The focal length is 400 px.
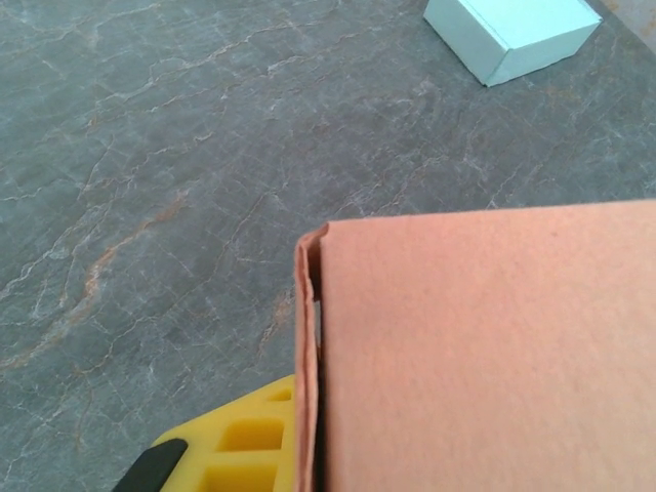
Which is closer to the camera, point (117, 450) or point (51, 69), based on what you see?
point (117, 450)

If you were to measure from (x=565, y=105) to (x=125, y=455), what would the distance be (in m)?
0.476

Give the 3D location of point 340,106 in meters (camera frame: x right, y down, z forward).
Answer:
(0.015, -0.118, 0.338)

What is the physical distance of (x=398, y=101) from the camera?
356 millimetres

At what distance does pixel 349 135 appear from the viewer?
32.7 centimetres

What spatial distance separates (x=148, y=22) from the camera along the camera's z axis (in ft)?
1.086

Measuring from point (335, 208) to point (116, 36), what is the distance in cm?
22.4

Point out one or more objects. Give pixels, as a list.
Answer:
- box (492, 350)

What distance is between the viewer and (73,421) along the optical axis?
0.673 feet

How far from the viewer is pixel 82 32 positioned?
0.311m

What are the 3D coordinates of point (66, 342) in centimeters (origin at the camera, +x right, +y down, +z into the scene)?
(-14.1, 5.3, 21.9)

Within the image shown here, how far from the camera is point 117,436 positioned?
0.207 m

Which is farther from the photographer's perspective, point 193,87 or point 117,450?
point 193,87

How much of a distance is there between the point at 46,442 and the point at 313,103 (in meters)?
0.286

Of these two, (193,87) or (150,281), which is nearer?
(150,281)

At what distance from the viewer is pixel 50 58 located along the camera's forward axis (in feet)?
0.967

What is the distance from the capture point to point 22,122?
0.880 ft

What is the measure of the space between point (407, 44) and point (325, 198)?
0.675 feet
